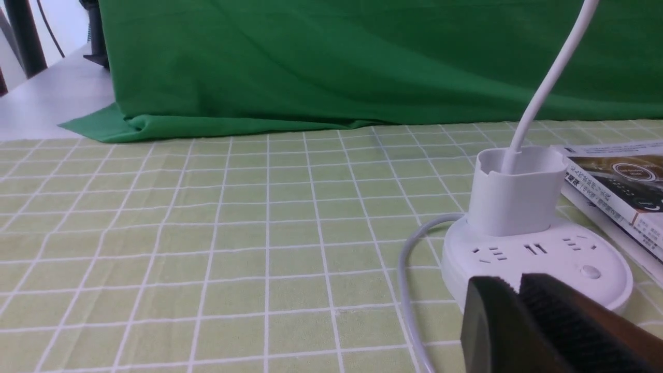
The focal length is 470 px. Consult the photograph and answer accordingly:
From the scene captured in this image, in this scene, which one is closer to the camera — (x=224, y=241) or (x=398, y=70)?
(x=224, y=241)

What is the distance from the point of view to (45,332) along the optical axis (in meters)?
0.323

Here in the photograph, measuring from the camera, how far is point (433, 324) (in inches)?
13.02

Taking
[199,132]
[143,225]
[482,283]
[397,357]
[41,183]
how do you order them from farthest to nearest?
[199,132], [41,183], [143,225], [397,357], [482,283]

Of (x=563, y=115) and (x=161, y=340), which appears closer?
(x=161, y=340)

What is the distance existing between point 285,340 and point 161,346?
0.082m

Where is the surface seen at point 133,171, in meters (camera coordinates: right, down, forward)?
(-0.225, -0.023, 0.528)

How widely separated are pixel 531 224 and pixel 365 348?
0.166 m

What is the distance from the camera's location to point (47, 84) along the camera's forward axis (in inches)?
31.24

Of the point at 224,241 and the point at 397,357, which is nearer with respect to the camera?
the point at 397,357

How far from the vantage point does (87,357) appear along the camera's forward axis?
30.5cm

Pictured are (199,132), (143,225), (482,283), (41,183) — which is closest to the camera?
(482,283)

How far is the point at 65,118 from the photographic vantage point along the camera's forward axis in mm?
662

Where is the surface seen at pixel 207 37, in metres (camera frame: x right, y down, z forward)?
(-0.159, -0.197, 0.596)

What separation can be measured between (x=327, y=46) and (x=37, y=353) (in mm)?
455

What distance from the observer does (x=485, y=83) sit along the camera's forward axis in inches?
24.95

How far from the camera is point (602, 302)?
0.311 metres

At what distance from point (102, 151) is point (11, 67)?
3.449 ft

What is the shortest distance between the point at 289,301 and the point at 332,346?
0.053m

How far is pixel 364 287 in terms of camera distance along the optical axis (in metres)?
0.363

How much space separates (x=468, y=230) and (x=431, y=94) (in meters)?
0.299

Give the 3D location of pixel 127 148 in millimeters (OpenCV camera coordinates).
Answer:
(-255, -54, 579)

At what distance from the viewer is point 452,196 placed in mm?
483
